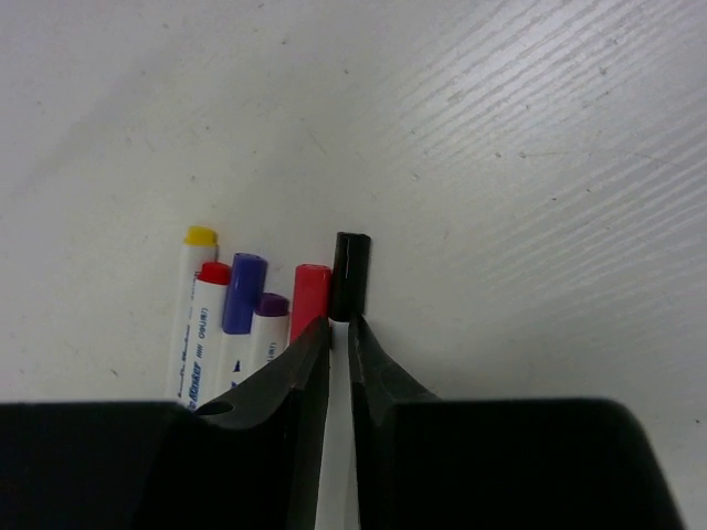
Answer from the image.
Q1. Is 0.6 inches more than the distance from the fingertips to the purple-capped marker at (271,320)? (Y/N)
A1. N

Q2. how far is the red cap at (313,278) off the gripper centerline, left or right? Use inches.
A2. 0.4 inches left

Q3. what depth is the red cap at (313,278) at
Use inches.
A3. 6.1 inches

